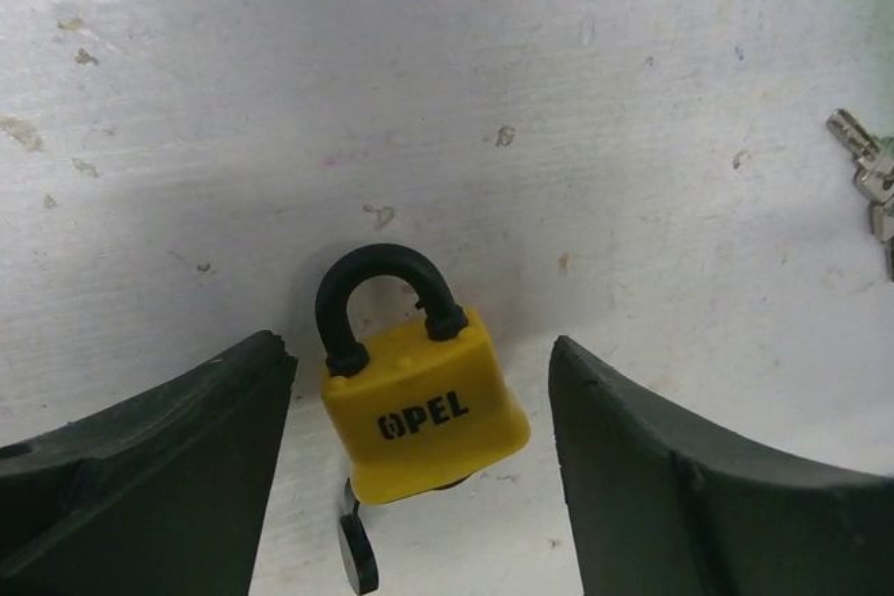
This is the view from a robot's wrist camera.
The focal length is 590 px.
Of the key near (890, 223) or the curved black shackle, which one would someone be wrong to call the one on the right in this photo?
the curved black shackle
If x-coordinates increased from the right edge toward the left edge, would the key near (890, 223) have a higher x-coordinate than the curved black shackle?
no
